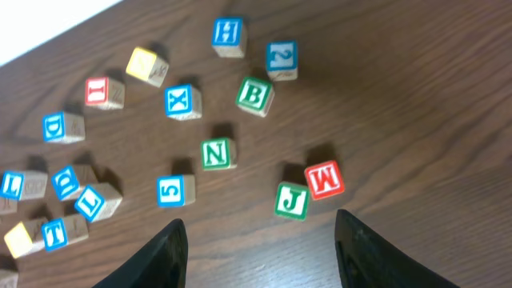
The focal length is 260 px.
how do i move the hand so it points straight at the yellow-faced wooden cube at (148,67), left/right and up/down
119 mm to the left / 28 mm up
Tell the distance of the fingers tips to the yellow cube at (24,237).
approximately 343 mm
How far forward, along the gripper's axis, is the yellow-faced wooden cube at (148,67) from the tips of the jaws?
approximately 224 mm
